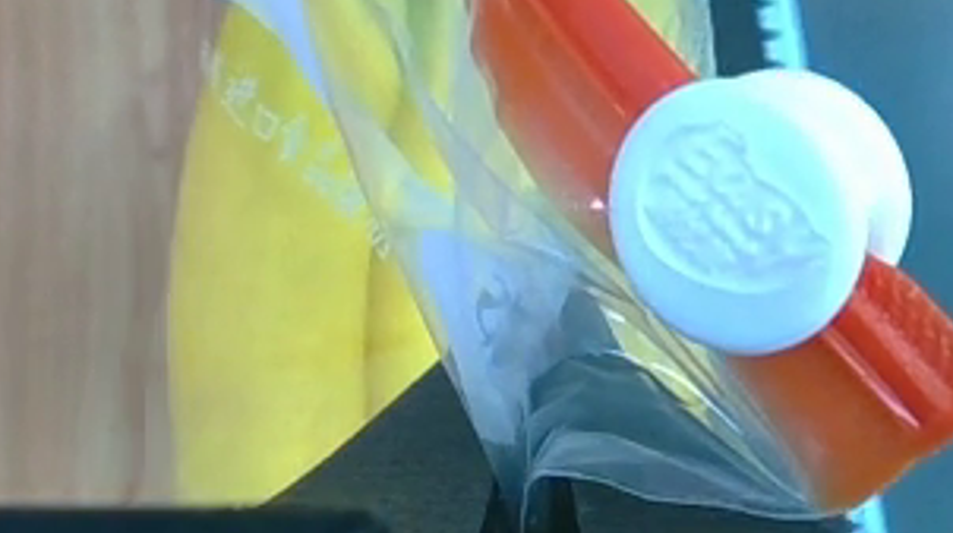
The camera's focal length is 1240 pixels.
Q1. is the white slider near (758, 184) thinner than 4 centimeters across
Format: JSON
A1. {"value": true}

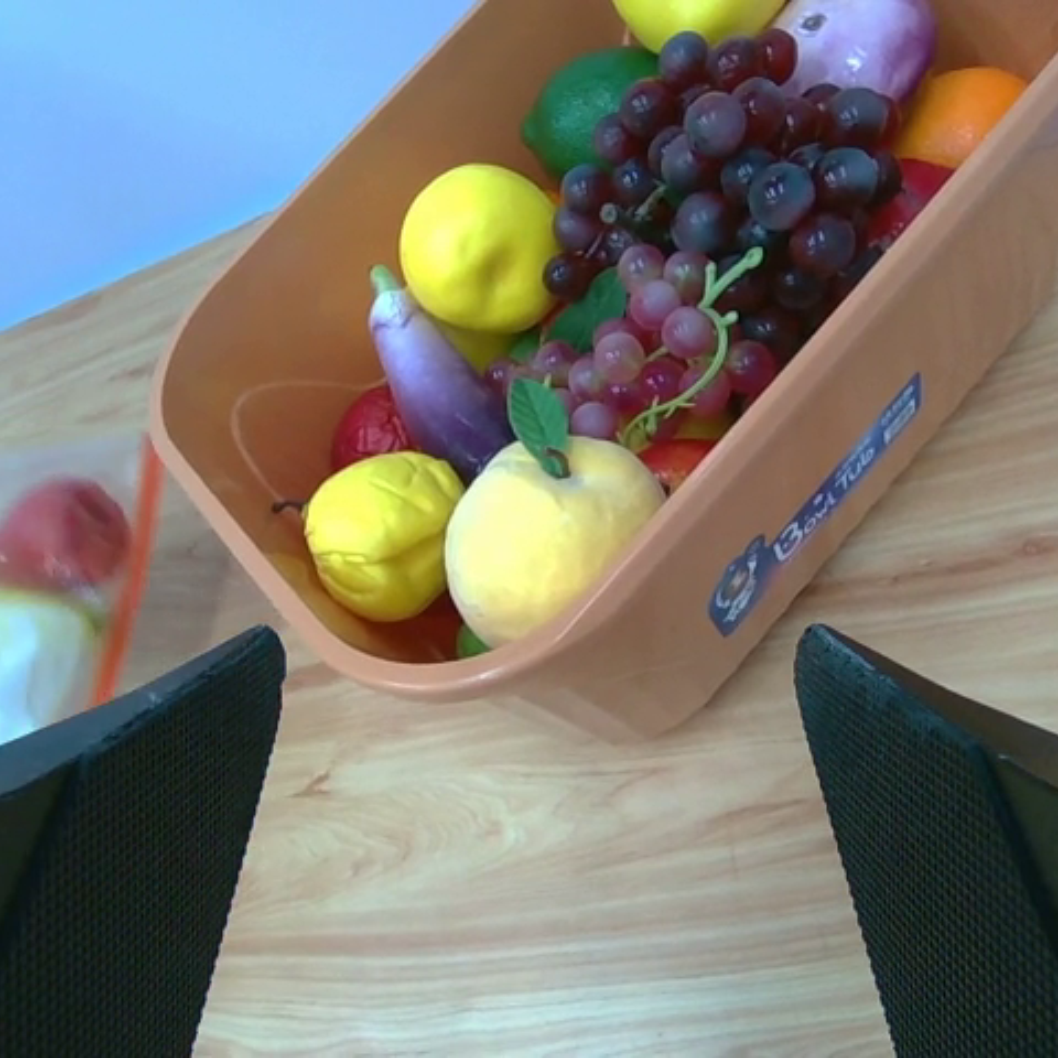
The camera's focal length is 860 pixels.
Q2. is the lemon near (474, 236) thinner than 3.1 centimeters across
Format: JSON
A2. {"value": false}

